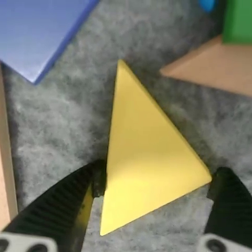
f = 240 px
farther one between point column 125, row 138 and point column 103, row 239 = point column 103, row 239
camera range to the yellow triangle at pixel column 150, row 158 (inches) = 4
distance camera to point column 197, row 133 (inches) = 4
point column 116, row 12 z distance from camera (inches) = 3
distance the yellow triangle at pixel column 150, row 158 to point column 48, row 139 (inches) = 2
point column 156, row 150 distance from viewpoint (inches) = 4
camera depth of point column 54, row 215 (inches) = 3
camera depth of point column 48, row 139 (inches) = 4
